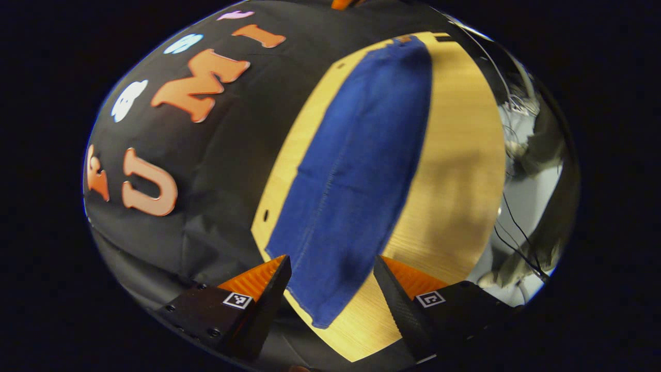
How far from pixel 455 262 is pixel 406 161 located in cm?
19.7

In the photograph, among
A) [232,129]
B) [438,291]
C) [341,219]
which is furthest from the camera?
[232,129]

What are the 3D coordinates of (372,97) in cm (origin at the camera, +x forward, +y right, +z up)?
(38.4, 11.8, 29.0)

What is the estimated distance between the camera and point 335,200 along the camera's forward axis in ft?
1.187

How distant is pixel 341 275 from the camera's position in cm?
27.7

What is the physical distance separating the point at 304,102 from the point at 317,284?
96.2 centimetres

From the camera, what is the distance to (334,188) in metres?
0.378

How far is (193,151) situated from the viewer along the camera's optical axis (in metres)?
0.508

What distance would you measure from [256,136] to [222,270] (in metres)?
0.792

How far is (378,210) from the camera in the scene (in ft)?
0.888

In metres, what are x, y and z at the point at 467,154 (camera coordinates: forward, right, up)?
(0.175, 0.201, 0.057)

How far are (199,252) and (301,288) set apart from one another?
2.045ft

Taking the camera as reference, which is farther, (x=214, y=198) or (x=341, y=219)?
(x=214, y=198)

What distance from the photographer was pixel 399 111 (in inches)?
11.67

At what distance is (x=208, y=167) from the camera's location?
0.582m

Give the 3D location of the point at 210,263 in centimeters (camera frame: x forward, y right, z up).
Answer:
(59.5, -60.1, -42.6)

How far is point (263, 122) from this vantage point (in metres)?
0.700

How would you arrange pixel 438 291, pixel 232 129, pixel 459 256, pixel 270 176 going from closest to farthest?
pixel 438 291, pixel 459 256, pixel 232 129, pixel 270 176

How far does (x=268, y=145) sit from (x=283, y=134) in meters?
0.108

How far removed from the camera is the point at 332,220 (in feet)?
1.144

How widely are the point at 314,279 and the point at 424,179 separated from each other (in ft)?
1.062

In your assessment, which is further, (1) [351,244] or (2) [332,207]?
(2) [332,207]

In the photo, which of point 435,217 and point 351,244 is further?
point 351,244
